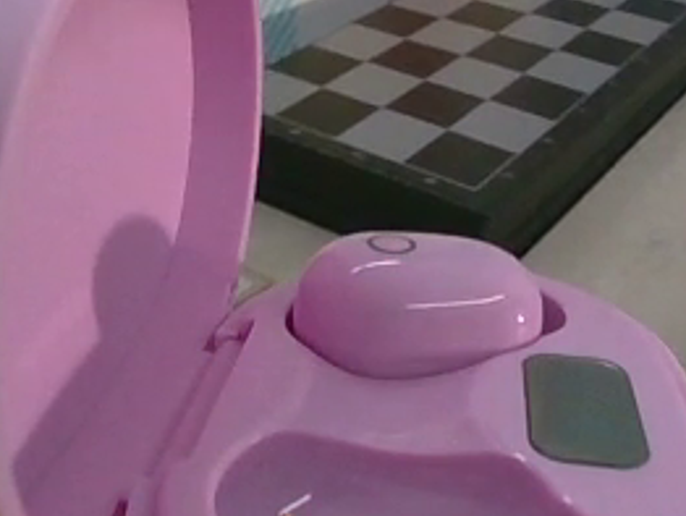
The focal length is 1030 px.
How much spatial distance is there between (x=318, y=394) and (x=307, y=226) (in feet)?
1.432

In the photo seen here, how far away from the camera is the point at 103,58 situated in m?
0.077

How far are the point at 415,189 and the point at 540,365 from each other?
15.19 inches

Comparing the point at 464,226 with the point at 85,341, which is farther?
the point at 464,226

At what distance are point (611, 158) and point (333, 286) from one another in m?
0.493

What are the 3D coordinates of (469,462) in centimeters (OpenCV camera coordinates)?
(0.9, 1.4, 7.1)

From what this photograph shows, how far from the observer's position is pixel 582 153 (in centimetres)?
51.4

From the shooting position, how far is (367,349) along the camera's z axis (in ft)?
0.269

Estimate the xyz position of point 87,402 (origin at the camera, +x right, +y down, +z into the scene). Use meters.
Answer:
(-0.019, 0.011, 0.083)

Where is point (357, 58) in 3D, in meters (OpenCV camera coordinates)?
(0.008, -0.113, 0.578)

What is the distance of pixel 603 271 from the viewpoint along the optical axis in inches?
18.87

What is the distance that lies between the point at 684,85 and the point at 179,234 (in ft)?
1.915

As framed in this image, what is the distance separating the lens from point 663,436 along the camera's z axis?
0.242 ft

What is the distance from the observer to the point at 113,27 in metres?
0.078

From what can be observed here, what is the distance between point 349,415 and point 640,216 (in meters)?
0.467

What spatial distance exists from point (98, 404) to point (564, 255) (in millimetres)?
424

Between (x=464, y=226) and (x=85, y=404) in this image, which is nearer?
(x=85, y=404)

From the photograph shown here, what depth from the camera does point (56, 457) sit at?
0.076 m

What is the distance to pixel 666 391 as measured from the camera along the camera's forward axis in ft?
0.263

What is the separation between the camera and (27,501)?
0.068 m

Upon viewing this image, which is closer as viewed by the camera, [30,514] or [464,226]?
[30,514]
